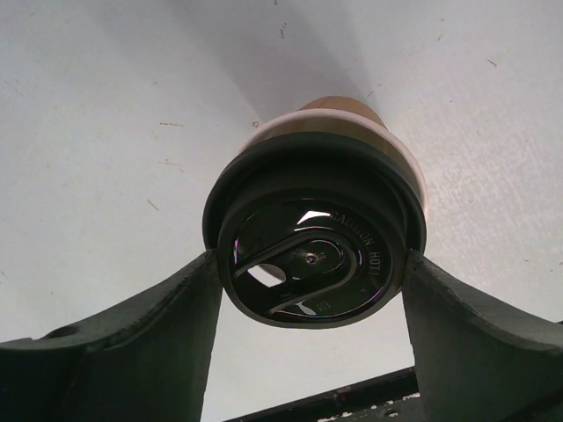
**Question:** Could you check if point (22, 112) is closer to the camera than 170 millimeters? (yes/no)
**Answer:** no

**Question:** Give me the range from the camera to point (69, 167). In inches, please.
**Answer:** 11.5 inches

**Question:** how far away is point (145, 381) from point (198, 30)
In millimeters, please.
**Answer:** 204 millimeters

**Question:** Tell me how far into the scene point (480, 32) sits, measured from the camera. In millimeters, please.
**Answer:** 195 millimeters

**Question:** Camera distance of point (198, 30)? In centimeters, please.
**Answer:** 22.6 centimeters

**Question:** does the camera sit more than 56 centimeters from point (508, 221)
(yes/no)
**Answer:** no

